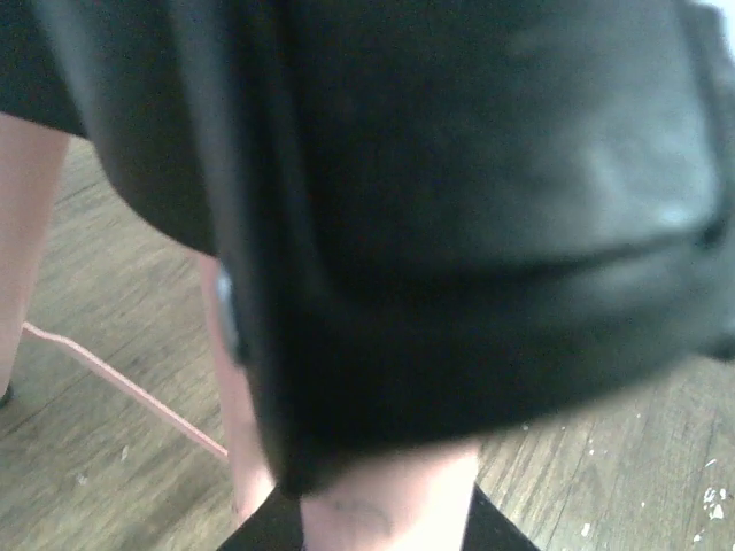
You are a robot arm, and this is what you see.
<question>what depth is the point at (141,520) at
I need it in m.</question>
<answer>0.246 metres</answer>
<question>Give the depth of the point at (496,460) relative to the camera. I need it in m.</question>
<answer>0.328 metres</answer>
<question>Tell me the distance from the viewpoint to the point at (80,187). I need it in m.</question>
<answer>0.368 metres</answer>
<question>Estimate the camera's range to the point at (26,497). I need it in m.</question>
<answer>0.238 metres</answer>
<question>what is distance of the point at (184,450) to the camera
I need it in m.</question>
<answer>0.273 metres</answer>
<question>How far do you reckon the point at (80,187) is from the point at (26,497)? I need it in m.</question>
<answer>0.239 metres</answer>
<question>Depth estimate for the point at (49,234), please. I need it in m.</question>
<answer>0.334 metres</answer>
